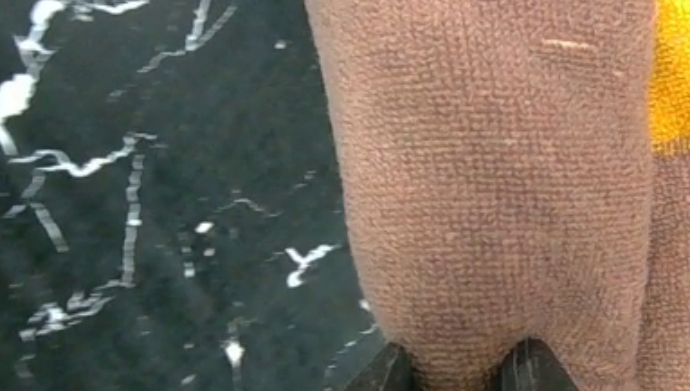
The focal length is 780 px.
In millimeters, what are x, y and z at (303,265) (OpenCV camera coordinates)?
(-10, 18, 206)

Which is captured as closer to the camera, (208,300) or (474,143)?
(474,143)

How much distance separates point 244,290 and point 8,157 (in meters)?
0.084

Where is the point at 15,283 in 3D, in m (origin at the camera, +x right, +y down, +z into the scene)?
(-0.095, 0.027, 0.252)

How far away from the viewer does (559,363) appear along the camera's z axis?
0.130m

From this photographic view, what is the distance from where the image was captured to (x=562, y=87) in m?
0.127

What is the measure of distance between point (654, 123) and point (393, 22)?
0.188 feet

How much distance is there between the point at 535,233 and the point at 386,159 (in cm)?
2.7

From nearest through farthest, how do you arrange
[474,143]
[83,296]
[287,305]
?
[474,143] → [287,305] → [83,296]

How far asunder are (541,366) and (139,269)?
0.143 m

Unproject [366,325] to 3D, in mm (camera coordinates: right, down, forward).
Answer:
(6, 33, 199)

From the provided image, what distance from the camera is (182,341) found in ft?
0.741

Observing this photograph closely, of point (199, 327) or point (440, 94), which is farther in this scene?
point (199, 327)

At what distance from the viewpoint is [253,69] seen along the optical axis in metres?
0.209

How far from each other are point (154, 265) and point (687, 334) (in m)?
0.145

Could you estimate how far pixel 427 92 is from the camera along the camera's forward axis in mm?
127

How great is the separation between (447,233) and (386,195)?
1.2cm

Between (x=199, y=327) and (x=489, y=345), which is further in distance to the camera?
(x=199, y=327)

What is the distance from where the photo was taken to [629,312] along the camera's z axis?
134 millimetres

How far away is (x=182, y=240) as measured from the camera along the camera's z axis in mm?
223

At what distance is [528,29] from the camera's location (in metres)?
0.126

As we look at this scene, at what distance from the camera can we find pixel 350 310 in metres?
0.201

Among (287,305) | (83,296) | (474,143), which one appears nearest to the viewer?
(474,143)
